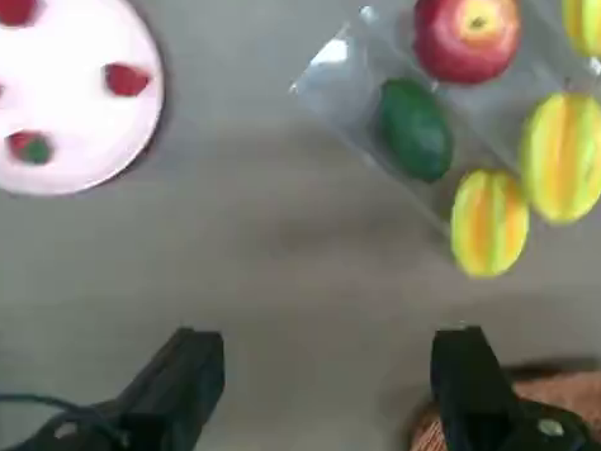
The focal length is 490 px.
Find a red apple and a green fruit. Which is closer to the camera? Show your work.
Red apple: at (467, 13), depth ≈ 33.1 cm
Green fruit: at (413, 131), depth ≈ 41.9 cm
Compare the depths: 33.1 < 41.9
Closer: red apple
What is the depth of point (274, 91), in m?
0.47
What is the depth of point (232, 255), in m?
0.50
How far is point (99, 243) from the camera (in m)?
0.48
